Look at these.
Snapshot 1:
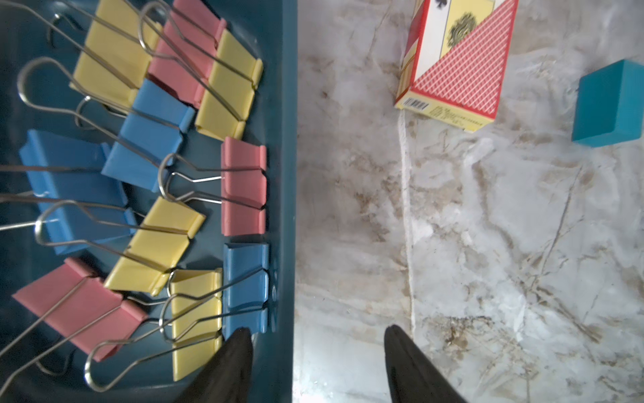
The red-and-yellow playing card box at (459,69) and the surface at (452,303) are 152 mm apart.
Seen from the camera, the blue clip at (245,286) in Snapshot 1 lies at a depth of 128 mm.
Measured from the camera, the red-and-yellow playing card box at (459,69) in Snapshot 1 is 145 mm away.
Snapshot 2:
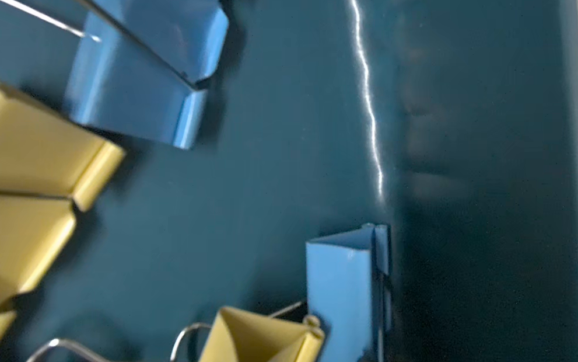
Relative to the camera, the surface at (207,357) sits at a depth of 93 mm.
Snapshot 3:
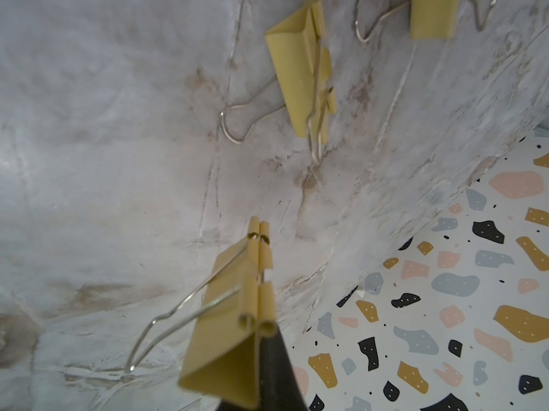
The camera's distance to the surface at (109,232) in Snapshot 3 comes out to 110 mm.
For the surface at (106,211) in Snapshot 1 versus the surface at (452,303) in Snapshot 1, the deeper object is the surface at (452,303) in Snapshot 1.
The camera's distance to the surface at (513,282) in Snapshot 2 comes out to 85 mm.
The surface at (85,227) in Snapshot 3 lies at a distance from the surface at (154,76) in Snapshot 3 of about 72 mm.
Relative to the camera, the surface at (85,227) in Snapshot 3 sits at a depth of 103 mm.
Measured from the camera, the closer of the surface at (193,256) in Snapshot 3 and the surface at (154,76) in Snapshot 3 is the surface at (154,76) in Snapshot 3.
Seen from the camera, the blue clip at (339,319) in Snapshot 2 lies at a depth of 103 mm.
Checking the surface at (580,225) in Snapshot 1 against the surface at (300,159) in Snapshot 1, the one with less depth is the surface at (300,159) in Snapshot 1.
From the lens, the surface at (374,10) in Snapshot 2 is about 111 mm away.
